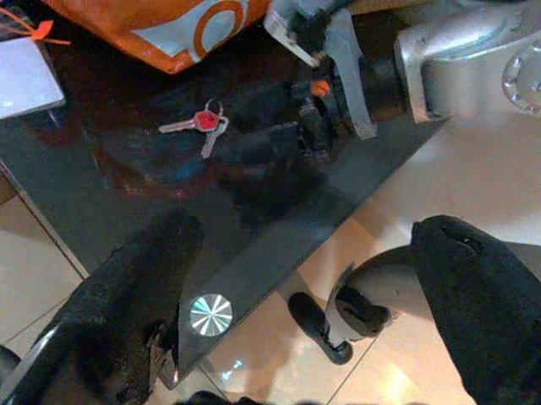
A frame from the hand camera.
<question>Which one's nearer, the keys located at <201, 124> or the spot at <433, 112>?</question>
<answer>the spot at <433, 112></answer>
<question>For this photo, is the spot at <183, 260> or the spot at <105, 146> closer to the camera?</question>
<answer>the spot at <183, 260></answer>
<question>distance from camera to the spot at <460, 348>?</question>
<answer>around 7.4cm</answer>
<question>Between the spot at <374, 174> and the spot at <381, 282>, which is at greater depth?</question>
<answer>the spot at <381, 282></answer>
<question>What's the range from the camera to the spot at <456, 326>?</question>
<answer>around 7.6cm</answer>
